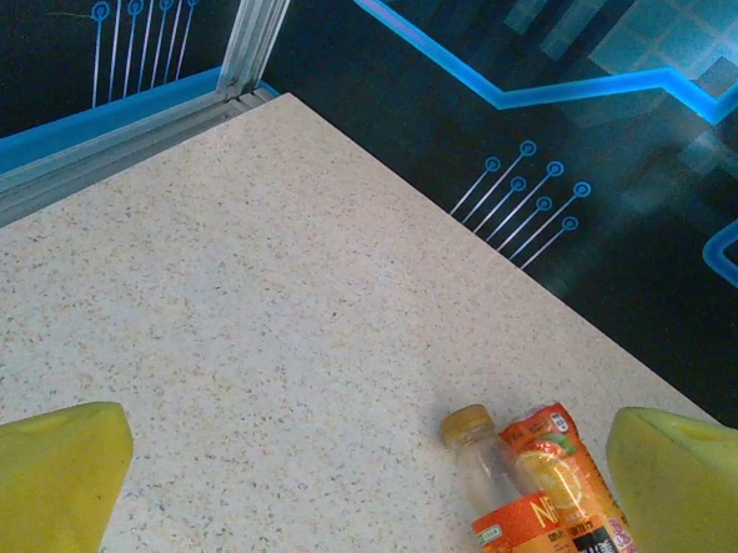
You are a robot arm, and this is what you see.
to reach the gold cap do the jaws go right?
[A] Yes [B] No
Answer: [A]
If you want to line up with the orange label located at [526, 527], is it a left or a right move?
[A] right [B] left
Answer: [A]
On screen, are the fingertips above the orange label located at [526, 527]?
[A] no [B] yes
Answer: [B]
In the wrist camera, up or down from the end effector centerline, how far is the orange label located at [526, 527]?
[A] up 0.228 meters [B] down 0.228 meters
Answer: [B]
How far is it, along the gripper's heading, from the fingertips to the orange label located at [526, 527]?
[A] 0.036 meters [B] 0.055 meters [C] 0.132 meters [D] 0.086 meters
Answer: [C]
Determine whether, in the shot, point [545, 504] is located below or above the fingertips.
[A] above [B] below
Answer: [B]
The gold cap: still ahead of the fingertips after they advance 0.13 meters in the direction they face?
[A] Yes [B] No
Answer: [A]
